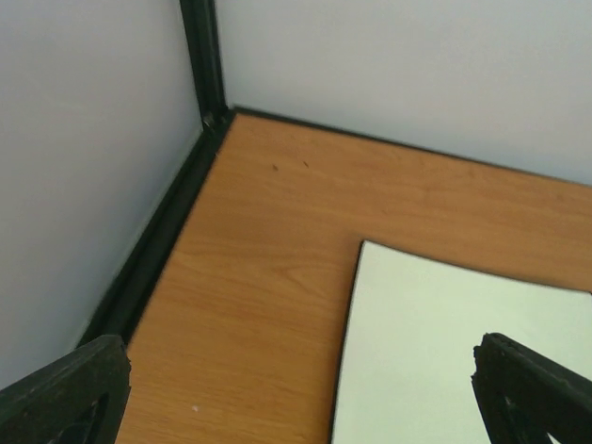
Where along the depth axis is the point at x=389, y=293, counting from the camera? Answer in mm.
323 millimetres
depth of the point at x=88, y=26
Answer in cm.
27 centimetres
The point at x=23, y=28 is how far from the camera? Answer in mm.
218 millimetres
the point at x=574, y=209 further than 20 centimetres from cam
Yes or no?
Yes
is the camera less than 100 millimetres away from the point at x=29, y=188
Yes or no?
No
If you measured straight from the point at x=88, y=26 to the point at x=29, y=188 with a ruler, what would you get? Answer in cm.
12 centimetres
